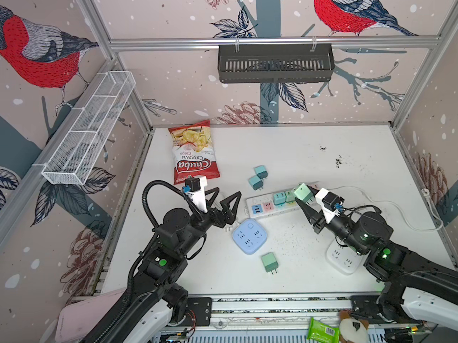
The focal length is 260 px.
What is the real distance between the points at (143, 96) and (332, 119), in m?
0.881
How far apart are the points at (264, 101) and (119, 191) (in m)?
0.728
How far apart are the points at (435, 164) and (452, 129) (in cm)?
16.6
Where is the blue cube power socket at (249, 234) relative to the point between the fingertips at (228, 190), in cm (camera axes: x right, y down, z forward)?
5.4, 16.8, 13.1
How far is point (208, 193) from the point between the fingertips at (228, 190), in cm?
5.9
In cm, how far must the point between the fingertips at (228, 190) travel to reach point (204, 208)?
10.6
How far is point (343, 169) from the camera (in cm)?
108.0
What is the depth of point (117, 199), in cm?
103.9
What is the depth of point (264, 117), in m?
1.256
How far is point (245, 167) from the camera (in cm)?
107.5
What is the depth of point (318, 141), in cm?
117.0
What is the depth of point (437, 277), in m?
0.515
